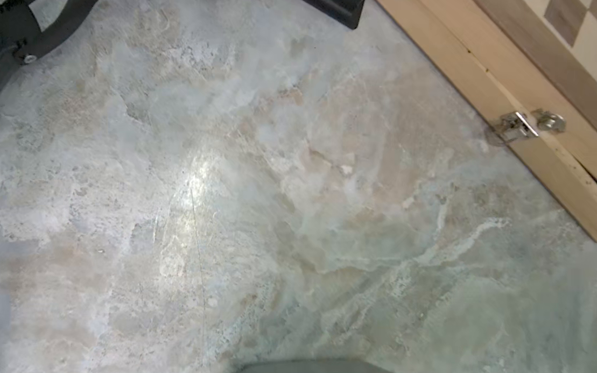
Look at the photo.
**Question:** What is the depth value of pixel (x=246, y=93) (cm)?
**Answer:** 22.7 centimeters.

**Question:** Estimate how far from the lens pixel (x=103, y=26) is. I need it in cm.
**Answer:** 19.0 centimeters.

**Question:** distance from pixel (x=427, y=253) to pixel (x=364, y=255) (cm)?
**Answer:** 5.3 centimeters.

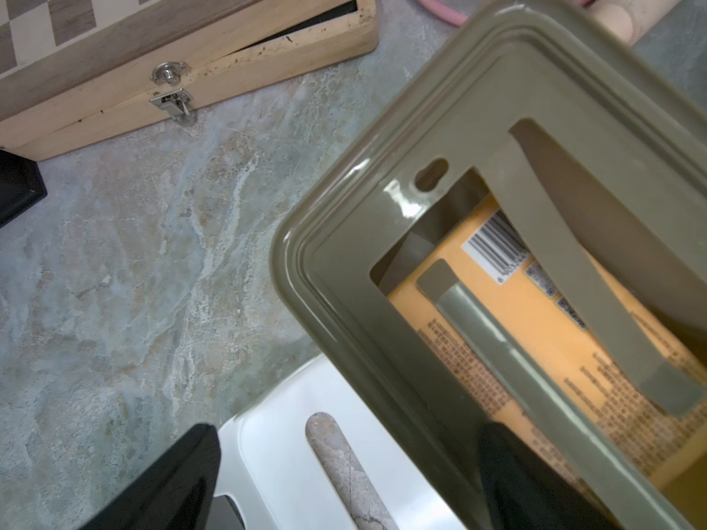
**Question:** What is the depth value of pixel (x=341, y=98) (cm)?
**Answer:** 20.5 centimeters.

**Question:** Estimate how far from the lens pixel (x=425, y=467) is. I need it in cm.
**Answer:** 8.3 centimeters.

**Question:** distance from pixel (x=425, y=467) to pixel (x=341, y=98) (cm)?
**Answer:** 20.3 centimeters.

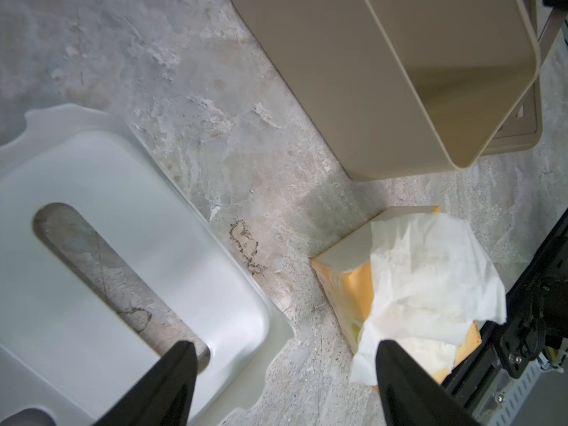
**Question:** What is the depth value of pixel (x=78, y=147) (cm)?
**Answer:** 14.4 centimeters.

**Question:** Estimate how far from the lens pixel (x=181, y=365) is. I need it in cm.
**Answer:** 8.1 centimeters.

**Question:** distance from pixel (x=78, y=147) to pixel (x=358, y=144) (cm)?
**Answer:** 18.0 centimeters.

